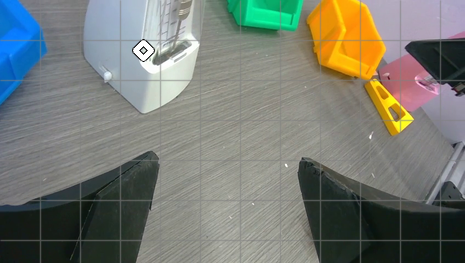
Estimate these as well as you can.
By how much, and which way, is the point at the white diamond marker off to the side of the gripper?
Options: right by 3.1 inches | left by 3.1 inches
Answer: left by 3.1 inches
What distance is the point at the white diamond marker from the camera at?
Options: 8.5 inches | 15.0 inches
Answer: 8.5 inches
